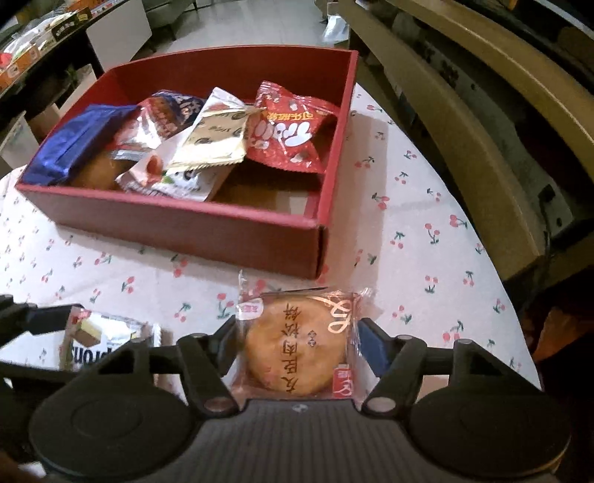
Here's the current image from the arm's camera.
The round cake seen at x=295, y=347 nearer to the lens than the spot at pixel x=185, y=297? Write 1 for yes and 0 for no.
1
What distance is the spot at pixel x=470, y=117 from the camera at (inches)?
Approx. 7.2 inches.
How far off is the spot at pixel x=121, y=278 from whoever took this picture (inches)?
Approx. 7.0 inches.
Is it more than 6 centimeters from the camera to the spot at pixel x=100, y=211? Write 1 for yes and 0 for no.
1
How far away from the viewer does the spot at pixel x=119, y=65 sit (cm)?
Approx. 20.5 centimeters.
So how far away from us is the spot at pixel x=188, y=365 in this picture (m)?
Approx. 0.072 meters.
